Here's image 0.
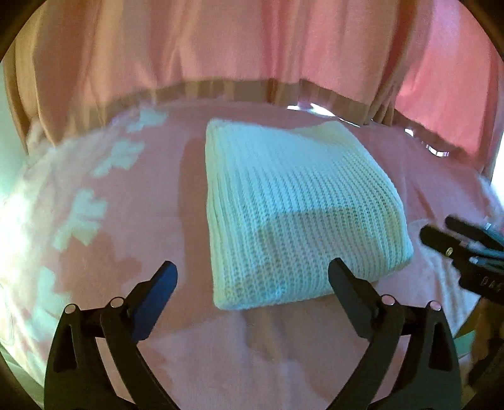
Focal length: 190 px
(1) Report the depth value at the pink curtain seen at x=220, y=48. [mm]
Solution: 315 millimeters
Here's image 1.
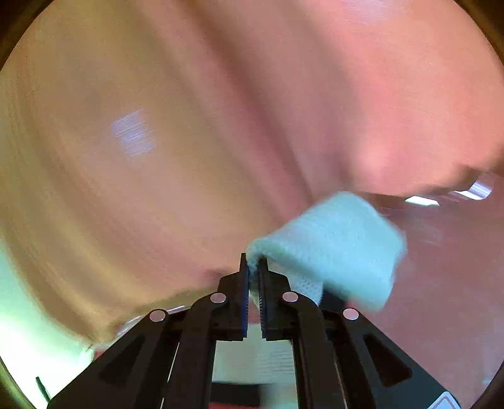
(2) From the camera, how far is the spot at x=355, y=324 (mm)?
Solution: 61 millimeters
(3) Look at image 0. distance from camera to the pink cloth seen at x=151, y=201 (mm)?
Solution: 233 millimeters
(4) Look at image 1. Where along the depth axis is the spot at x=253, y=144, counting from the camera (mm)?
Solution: 228 millimeters
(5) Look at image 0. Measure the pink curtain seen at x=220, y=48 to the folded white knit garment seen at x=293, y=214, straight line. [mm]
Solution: 398 millimeters
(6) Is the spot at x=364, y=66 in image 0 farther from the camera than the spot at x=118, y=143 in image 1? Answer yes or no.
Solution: yes
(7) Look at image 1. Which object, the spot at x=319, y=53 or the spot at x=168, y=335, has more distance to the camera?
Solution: the spot at x=319, y=53
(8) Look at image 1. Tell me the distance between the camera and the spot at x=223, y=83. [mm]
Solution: 186 millimeters
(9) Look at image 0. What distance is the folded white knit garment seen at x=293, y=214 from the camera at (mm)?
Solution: 156 millimeters
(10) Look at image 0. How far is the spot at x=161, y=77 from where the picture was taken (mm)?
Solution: 340 millimeters
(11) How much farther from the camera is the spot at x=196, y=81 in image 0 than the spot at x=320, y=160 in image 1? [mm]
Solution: 136 millimeters
